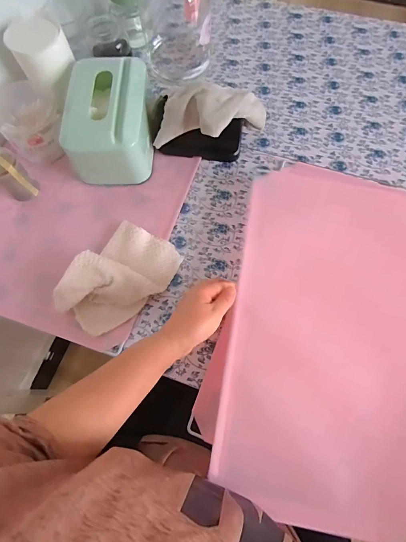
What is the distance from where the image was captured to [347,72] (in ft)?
1.978

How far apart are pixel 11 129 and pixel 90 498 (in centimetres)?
54.1

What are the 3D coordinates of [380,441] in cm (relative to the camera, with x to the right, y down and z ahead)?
(22.0, 21.1, 38.8)

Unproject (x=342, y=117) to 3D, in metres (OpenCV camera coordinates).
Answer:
(0.252, -0.276, 0.564)

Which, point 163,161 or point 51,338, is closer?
point 163,161

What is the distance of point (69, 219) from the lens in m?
0.502

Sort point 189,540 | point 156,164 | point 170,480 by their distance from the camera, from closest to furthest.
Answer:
point 189,540 < point 170,480 < point 156,164

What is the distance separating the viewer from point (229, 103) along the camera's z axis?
17.94 inches

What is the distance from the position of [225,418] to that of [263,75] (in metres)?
0.610

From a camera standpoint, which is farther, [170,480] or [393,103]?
[393,103]

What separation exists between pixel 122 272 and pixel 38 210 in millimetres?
202

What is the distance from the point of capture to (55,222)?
504 mm

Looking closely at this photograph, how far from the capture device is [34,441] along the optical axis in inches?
10.87

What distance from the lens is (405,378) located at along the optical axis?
41.5 centimetres

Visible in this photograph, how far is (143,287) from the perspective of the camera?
43.6cm

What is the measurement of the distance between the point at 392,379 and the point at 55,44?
2.238 ft

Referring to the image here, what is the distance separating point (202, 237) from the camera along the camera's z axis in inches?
19.27

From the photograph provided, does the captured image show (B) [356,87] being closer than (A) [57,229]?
No

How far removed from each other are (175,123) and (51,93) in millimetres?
213

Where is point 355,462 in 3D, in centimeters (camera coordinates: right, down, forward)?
(18.3, 23.0, 37.6)

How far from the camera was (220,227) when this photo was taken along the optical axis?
0.496 meters

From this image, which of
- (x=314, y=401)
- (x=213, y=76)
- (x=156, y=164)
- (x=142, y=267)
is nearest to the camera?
(x=314, y=401)

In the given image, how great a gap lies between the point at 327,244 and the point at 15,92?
0.574 m
